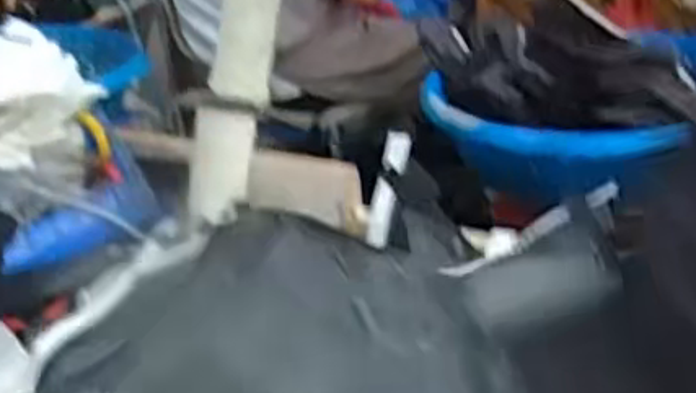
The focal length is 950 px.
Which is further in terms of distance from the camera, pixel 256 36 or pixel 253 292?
pixel 256 36

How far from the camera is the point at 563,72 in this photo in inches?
66.74

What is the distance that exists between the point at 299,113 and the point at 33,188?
1166mm

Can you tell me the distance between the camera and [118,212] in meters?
0.84

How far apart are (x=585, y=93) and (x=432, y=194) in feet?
3.16

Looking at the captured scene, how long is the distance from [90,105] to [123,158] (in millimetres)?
64

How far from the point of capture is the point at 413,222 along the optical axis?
0.76 meters

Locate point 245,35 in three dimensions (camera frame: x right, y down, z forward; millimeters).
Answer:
(-89, -139, 814)

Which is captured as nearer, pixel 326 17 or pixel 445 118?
pixel 445 118

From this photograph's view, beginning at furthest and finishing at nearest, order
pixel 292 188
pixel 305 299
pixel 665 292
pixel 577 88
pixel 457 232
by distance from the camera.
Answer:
1. pixel 577 88
2. pixel 292 188
3. pixel 457 232
4. pixel 305 299
5. pixel 665 292

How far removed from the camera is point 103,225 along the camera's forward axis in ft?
2.73

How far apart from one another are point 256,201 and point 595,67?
39.55 inches

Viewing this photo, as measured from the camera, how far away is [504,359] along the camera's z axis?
288 millimetres

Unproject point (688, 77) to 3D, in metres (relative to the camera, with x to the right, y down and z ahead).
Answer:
(0.581, -0.206, 1.707)

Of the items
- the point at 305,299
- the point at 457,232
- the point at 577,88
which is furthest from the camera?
the point at 577,88

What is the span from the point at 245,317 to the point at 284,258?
3.2 cm

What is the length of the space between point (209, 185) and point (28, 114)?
7.02 inches

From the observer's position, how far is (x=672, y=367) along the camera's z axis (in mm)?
248

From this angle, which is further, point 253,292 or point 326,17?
point 326,17

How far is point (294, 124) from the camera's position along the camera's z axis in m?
1.97

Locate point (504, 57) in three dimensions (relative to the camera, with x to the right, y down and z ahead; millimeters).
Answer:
(294, -265, 1850)

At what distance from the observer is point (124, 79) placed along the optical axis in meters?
2.10

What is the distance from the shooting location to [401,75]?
2099 mm
